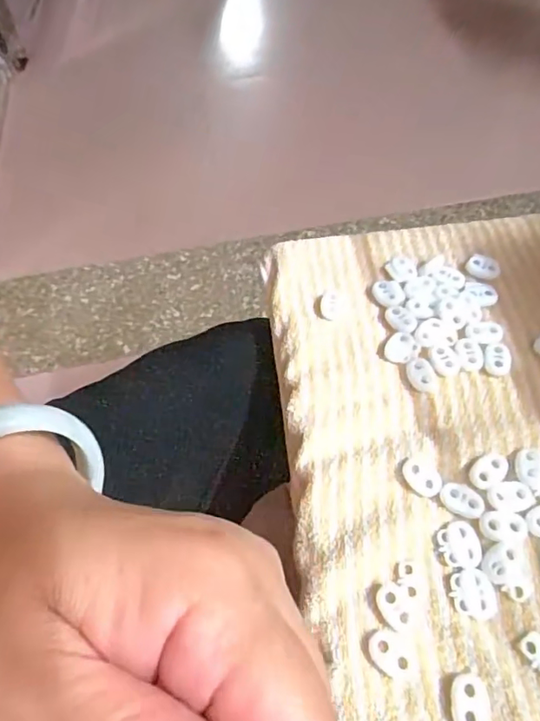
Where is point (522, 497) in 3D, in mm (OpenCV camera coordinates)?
(129, 70, 267)

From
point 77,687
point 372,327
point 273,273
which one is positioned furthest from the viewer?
point 273,273

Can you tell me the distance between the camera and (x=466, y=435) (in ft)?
0.96

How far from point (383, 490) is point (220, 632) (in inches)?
7.56

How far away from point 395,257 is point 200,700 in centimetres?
31.9

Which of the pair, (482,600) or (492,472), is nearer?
(482,600)

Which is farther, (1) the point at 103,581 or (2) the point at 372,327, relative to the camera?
(2) the point at 372,327

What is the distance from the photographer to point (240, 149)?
1538 millimetres

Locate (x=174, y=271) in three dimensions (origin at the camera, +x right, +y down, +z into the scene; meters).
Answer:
(-0.191, -0.177, 1.034)

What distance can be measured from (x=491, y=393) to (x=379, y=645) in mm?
156

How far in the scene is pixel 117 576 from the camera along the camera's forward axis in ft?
0.34

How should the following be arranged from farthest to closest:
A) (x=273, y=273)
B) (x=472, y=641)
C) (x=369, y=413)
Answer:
(x=273, y=273) > (x=369, y=413) > (x=472, y=641)

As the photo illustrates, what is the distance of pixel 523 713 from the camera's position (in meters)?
0.22

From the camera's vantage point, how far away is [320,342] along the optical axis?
33.4cm

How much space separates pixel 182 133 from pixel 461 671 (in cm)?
154.6

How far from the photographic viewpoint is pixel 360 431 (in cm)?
29.9

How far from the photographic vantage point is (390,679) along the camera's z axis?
0.23 m

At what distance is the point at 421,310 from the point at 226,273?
72.6 cm

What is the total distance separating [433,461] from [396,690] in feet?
0.36

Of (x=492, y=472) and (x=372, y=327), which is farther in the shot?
(x=372, y=327)

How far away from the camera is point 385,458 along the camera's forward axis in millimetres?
285

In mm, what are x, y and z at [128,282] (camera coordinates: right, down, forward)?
(-282, -155, 1037)

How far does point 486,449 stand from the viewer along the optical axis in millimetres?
284
